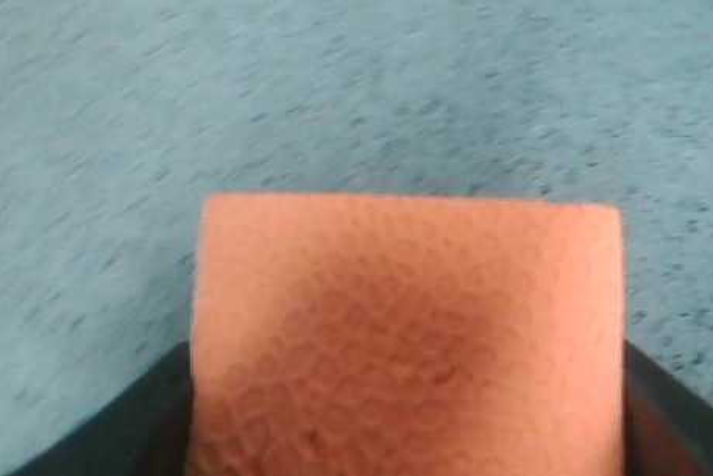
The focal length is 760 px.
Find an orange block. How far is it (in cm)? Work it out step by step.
Position in the image: (406, 456)
Edge pixels: (195, 409), (620, 409)
Span in pixels = 620 − 195 = 425 px
Actual span ≈ 5.4 cm
Distance = focal length × actual span ÷ span in pixels = 760 × 5.4 ÷ 425 = 9.7 cm
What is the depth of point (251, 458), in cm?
9.6
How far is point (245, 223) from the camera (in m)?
0.106
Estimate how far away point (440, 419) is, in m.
0.096
